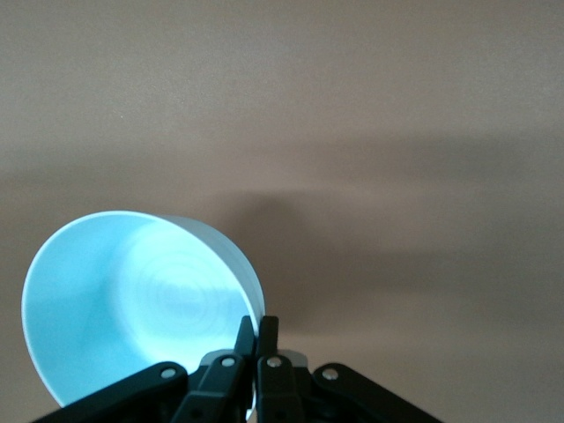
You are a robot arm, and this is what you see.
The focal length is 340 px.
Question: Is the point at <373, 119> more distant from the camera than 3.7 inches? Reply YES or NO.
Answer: YES

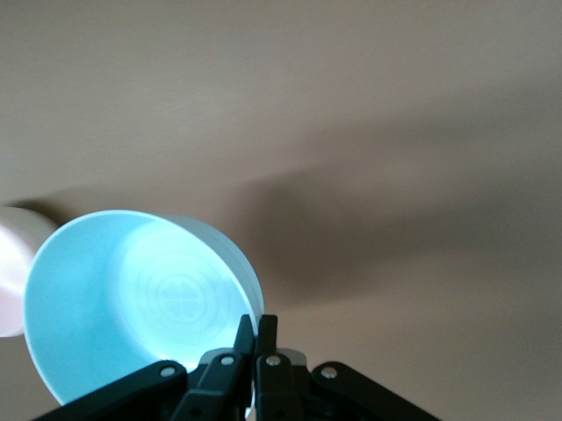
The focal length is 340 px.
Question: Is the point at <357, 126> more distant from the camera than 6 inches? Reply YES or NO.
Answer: YES

